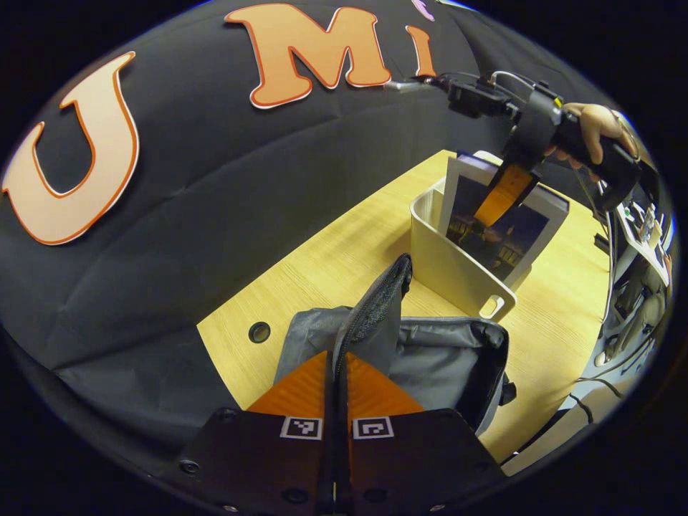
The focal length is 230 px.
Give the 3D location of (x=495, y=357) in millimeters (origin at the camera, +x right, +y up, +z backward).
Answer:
(267, -193, -297)

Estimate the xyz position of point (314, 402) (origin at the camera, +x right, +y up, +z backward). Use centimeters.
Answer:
(-1.2, -7.1, -8.1)

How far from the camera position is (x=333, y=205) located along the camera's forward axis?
23.91 inches

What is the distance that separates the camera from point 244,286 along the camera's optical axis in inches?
21.48

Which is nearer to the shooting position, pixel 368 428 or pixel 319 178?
pixel 368 428

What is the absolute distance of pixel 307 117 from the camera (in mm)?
365

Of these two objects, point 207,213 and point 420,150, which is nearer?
point 207,213

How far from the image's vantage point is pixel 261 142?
340mm

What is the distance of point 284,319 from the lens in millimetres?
482

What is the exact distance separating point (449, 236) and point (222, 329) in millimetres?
553

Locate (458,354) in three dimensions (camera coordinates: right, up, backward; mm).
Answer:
(207, -193, -340)

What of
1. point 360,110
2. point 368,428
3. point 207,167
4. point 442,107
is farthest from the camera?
point 442,107

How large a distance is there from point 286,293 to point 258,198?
0.851 ft

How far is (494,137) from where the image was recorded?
790mm

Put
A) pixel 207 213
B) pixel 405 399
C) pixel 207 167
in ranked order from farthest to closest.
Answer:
pixel 207 213, pixel 207 167, pixel 405 399

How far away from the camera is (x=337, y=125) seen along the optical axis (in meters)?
0.43

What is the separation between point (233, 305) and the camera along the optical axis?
52.3cm

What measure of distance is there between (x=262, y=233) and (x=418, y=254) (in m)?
0.34

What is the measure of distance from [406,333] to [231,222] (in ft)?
1.33

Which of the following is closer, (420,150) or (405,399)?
(405,399)

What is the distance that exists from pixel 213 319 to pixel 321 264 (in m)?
0.33

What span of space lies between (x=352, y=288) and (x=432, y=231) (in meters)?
0.24

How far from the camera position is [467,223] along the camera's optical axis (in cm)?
31.8
